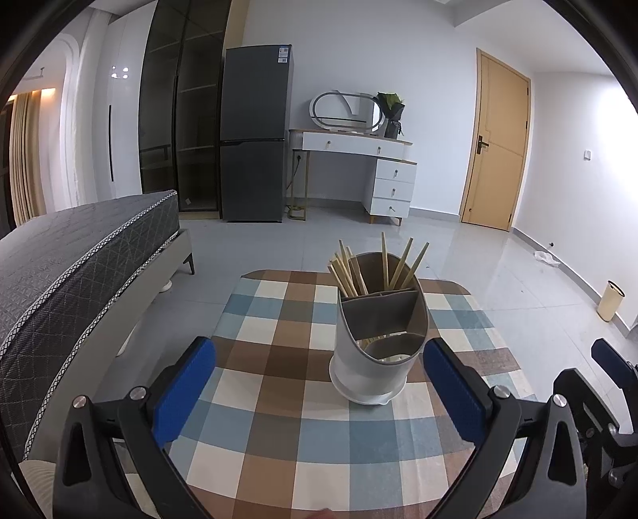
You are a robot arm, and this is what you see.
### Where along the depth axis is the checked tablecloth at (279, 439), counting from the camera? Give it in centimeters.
25.1 cm

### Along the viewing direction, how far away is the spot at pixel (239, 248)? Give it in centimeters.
146.6 cm

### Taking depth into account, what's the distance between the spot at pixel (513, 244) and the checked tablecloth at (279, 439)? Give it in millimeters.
2938 mm

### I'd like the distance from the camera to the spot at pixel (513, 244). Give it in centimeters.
209.3 cm

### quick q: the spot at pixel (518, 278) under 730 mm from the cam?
nope

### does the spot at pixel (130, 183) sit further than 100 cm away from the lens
yep

